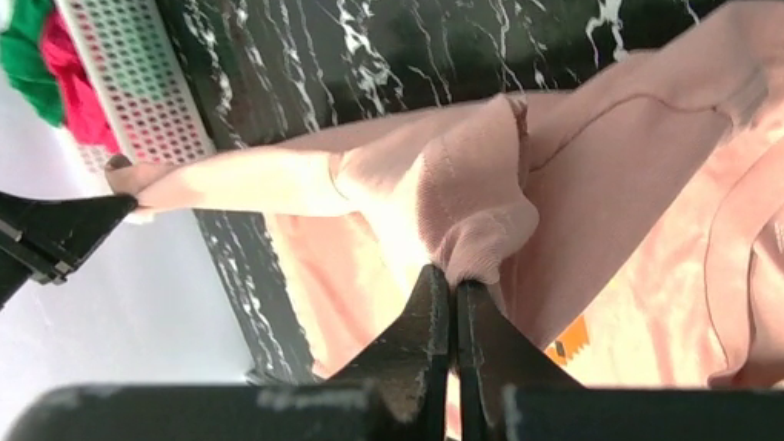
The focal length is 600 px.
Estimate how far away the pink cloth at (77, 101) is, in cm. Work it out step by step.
True size ≈ 13.5 cm
Endpoints: (44, 26), (96, 144)
Size in the image = √((96 − 44)² + (144 − 26)²) = 129 px
Distance from the camera = focal length × true size ÷ size in the image = 600 × 13.5 ÷ 129 = 62.8 cm
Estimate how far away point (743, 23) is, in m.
0.245
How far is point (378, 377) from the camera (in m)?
0.082
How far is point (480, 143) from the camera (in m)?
0.171
